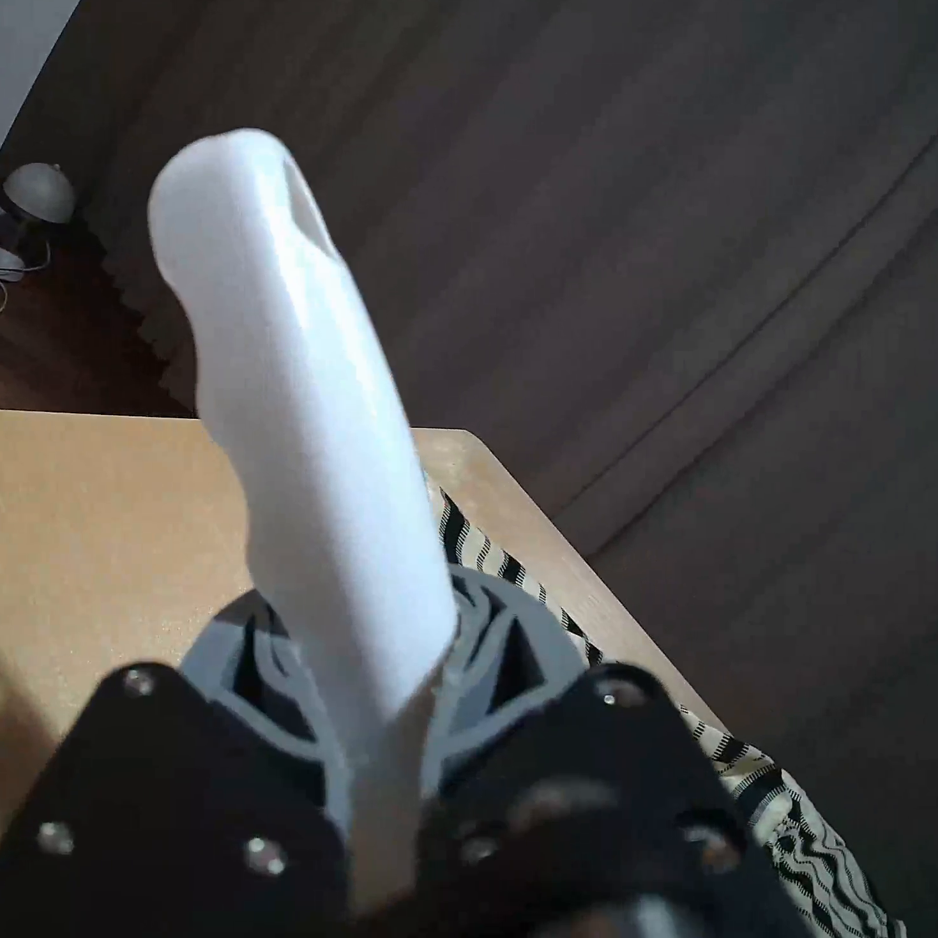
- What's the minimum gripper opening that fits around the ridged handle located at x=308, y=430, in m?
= 0.03
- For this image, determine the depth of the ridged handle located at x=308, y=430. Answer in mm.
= 90
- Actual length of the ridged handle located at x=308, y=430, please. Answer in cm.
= 9
